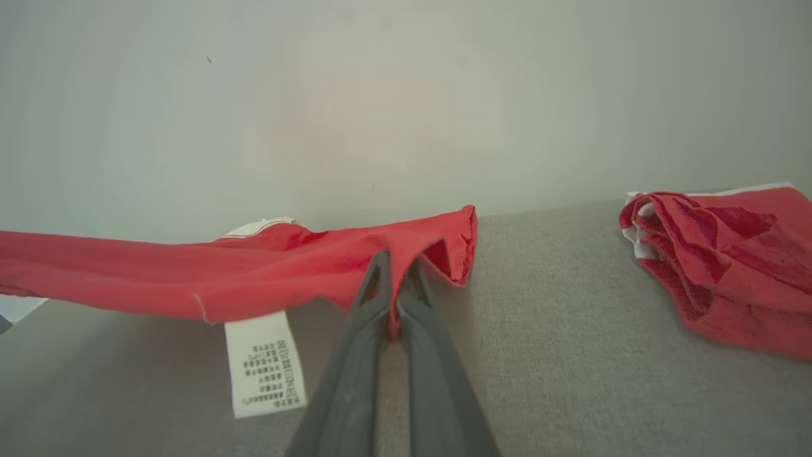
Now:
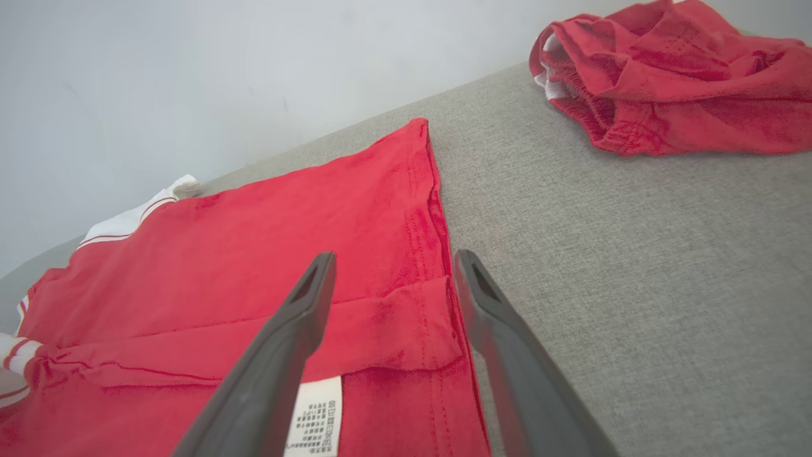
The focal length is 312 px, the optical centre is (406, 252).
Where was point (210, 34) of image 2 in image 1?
[331, 125]
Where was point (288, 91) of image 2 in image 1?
[381, 179]
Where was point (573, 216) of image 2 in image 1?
[659, 395]
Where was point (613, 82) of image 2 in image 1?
[713, 278]
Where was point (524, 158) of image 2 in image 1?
[609, 315]
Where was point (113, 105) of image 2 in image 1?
[235, 160]
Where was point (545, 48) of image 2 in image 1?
[640, 213]
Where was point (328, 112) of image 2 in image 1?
[411, 202]
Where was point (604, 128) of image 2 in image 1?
[696, 309]
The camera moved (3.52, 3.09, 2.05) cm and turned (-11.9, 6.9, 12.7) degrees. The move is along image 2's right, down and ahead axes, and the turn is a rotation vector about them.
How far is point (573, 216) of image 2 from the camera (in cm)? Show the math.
Same point in image 1: (659, 395)
Lens distortion: too large to triangulate
Depth by eye ≈ 16.7 cm
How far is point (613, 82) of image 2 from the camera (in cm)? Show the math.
Same point in image 1: (713, 278)
Lens distortion: too large to triangulate
Depth by eye ≈ 16.1 cm
